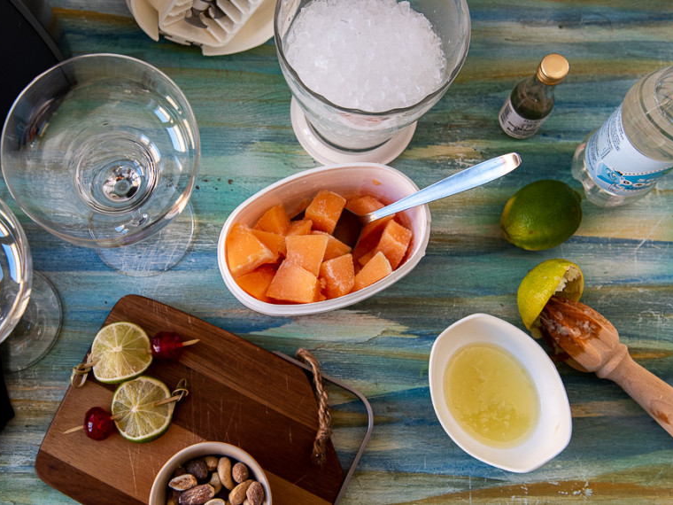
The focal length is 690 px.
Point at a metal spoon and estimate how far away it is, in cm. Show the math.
Pixel: (429, 194)
Edge pixels: (333, 234), (519, 159)
Span in pixels = sqrt((519 - 333)^2 + (234 - 159)^2) = 201 px
Real span ≈ 13.1 cm
Depth = focal length * real span / span in pixels = 690 * 13.1 / 201 = 45.0 cm
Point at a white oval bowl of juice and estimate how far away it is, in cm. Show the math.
Pixel: (498, 394)
Edge pixels: (449, 327), (545, 462)
Span in pixels = sqrt((545 - 449)^2 + (462 - 327)^2) = 166 px
Real span ≈ 11.9 cm
Depth = focal length * real span / span in pixels = 690 * 11.9 / 166 = 49.5 cm
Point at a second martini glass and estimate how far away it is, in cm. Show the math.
Pixel: (105, 160)
Edge pixels: (50, 68), (170, 268)
Span in pixels = sqrt((170 - 50)^2 + (268 - 68)^2) = 233 px
Real span ≈ 15.5 cm
Depth = focal length * real span / span in pixels = 690 * 15.5 / 233 = 45.9 cm
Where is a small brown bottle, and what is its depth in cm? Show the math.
Pixel: (533, 98)
Edge pixels: (508, 135), (561, 56)
Span in pixels = sqrt((561 - 508)^2 + (135 - 56)^2) = 95 px
Real span ≈ 7.1 cm
Depth = focal length * real span / span in pixels = 690 * 7.1 / 95 = 51.6 cm
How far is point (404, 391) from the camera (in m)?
0.512
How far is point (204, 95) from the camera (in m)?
0.543
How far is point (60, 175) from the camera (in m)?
0.463
